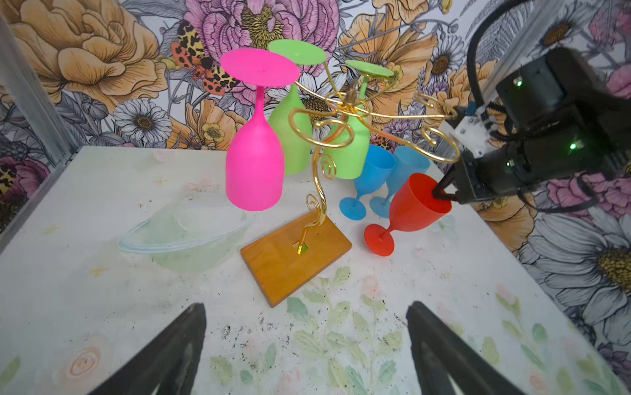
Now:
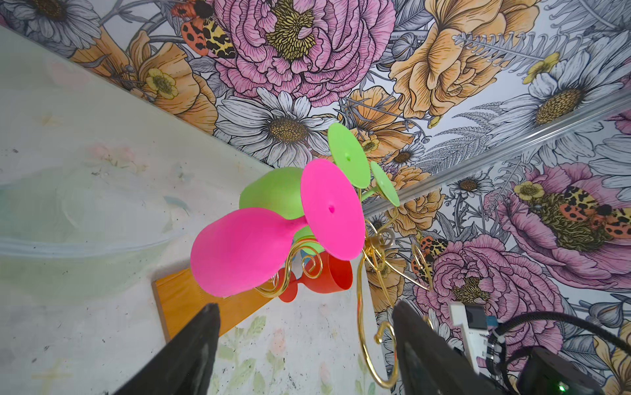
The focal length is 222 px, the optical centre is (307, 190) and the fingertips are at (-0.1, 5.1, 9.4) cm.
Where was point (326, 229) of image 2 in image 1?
[260, 80]
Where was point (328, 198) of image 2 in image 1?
[256, 67]
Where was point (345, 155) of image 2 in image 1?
[295, 55]
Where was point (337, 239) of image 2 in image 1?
[271, 79]
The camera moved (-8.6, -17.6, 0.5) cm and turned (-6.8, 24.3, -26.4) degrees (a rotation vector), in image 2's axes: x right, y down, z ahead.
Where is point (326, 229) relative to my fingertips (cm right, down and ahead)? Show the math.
In image 1: (260, 80)
Lens distortion: small
Without the rotation = (260, 80) rotated by (6.8, -24.3, 26.4) degrees = (220, -11)
Disparity in y = -11 - 229 = -240 px
Pixels from centre = -11 - 190 = -201 px
Depth = (focal length × move down - pixels from centre × move ahead) / disparity = (222 × (-17.6) - (-201) × 0.5) / (-240) = (-3907.2 - (-100.5)) / (-240) = -3806.7 / (-240) = 15.9 cm
Right of the camera ≈ 1.3 cm
Down from the camera ≈ 2.6 cm
From the fingertips = (right, down, depth) - fingertips = (1.3, 2.6, 15.9) - (-0.1, 5.1, 9.4) = (1.4, -2.5, 6.5) cm
If I closed now, would that point be between the fingertips? no
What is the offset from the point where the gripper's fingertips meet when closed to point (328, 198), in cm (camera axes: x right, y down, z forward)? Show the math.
In image 1: (256, 67)
Lens distortion: small
Without the rotation = (256, 67) rotated by (6.8, -24.3, 26.4) degrees = (223, -30)
Disparity in y = -30 - 198 = -228 px
Pixels from centre = -30 - 190 = -220 px
Depth = (focal length × move down - pixels from centre × move ahead) / disparity = (222 × (-17.6) - (-220) × 0.5) / (-228) = (-3907.2 - (-110)) / (-228) = -3797.2 / (-228) = 16.7 cm
Right of the camera = (x - centre x) × depth / focal length = (328 - 307) × 16.7 / 222 = 1.6 cm
Down from the camera = (y - centre y) × depth / focal length = (198 - 190) × 16.7 / 222 = 0.6 cm
From the fingertips = (right, down, depth) - fingertips = (1.6, 0.6, 16.7) - (-0.1, 5.1, 9.4) = (1.7, -4.5, 7.3) cm
If I closed now, would that point be between the fingertips? no
